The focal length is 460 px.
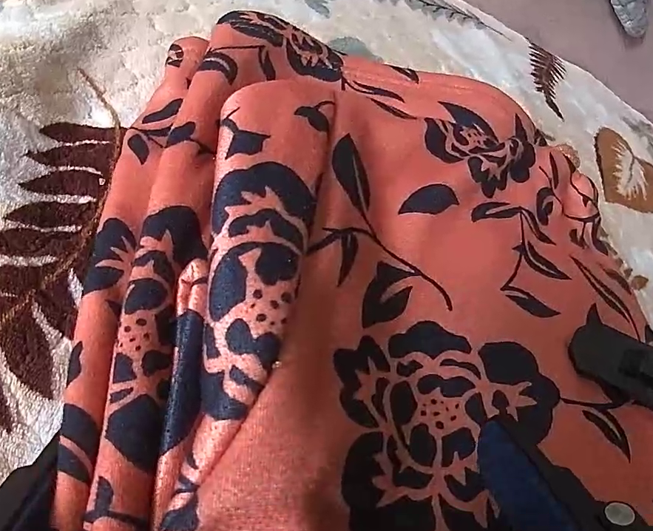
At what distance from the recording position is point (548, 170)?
207 millimetres

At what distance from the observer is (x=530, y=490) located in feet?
0.26

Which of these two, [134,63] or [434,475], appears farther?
[134,63]

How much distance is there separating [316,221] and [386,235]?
3.2 centimetres

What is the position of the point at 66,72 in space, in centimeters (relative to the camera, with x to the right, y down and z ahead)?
(-11.6, -9.1, 16.9)

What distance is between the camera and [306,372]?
0.310 ft

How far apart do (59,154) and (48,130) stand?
0.041ft

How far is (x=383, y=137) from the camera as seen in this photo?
0.16 meters

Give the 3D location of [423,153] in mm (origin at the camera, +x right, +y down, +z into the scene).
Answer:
(37, -42, 165)

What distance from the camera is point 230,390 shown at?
87 millimetres

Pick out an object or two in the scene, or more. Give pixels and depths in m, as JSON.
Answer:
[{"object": "folded orange garment", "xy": [363, 298], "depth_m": 0.121}]

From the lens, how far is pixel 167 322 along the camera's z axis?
0.11 metres

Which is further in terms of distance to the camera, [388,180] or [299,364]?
[388,180]

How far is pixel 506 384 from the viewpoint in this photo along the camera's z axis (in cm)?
12.3

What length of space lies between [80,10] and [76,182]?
120 mm

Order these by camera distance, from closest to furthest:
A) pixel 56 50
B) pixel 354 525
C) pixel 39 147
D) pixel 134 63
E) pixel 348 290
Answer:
pixel 354 525 → pixel 348 290 → pixel 39 147 → pixel 56 50 → pixel 134 63

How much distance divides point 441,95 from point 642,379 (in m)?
0.16

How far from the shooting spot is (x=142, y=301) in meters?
0.11
